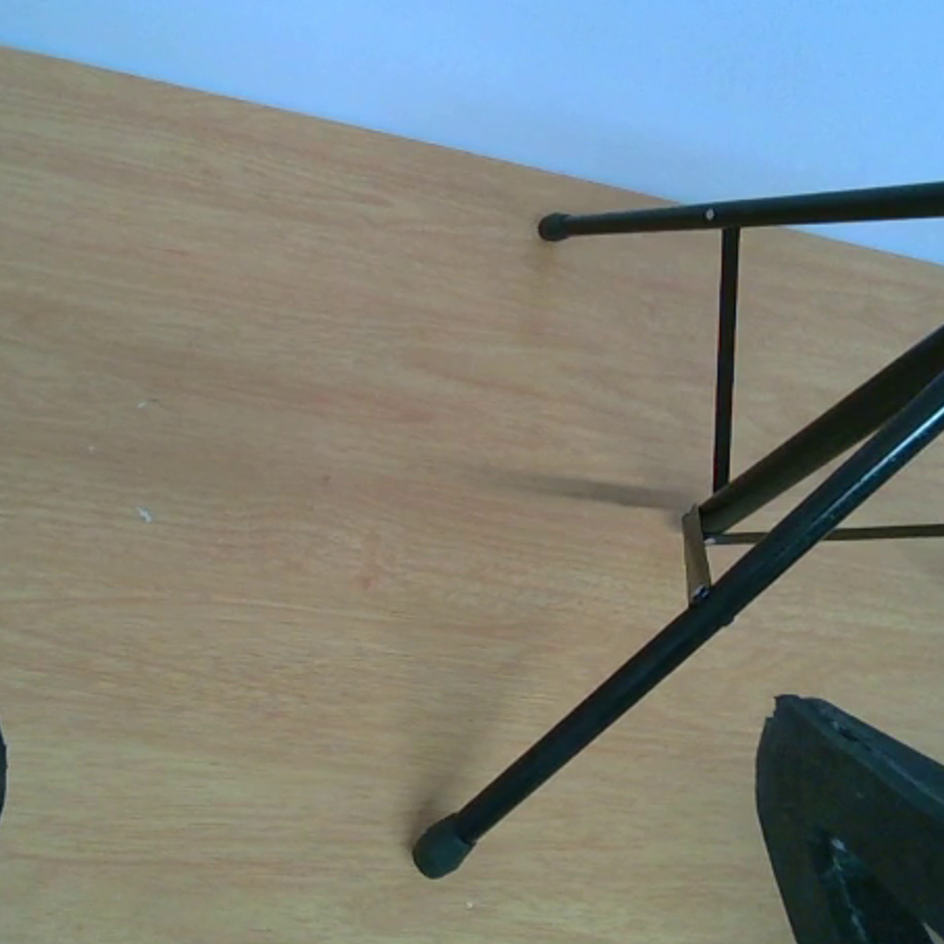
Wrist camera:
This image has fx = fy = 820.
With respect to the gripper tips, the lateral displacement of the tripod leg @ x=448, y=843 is 3 cm right.
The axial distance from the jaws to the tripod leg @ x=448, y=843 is 15 cm.
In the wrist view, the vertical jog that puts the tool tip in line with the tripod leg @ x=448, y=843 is 21 cm down.
